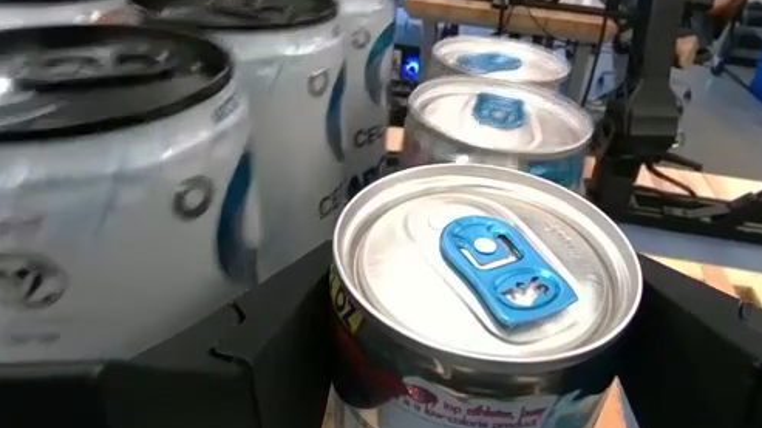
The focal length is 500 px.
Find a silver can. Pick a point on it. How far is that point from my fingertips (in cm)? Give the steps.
Where the fingertips would meet: pixel (470, 263), depth: about 11.0 cm
Silver can: pixel (478, 119), depth: about 13.4 cm
Ahead = object depth - fingertip depth = 13.4 - 11.0 = 2.4 cm
Right of the fingertips: about 0.4 cm
Down from the fingertips: about -3.4 cm
Straight-line distance = sqrt(ahead^2 + right^2 + down^2) = sqrt(2.4^2 + 0.4^2 + (-3.4)^2) = 4.2 cm
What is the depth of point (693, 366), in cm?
7.2
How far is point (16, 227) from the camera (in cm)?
6.6
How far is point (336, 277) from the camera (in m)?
0.077
